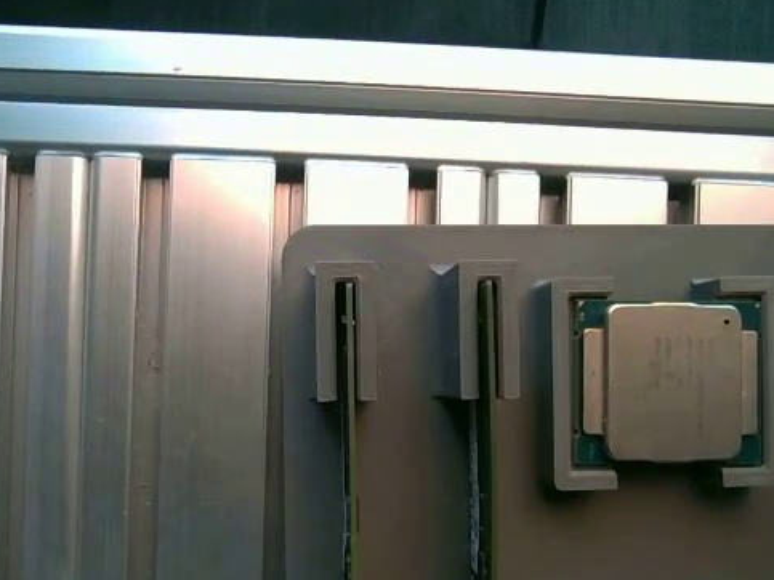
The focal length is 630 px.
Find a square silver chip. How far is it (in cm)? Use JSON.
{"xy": [672, 353], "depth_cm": 16.8}
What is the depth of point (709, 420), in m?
0.17
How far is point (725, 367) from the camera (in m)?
0.17
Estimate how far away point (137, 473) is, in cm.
18.7
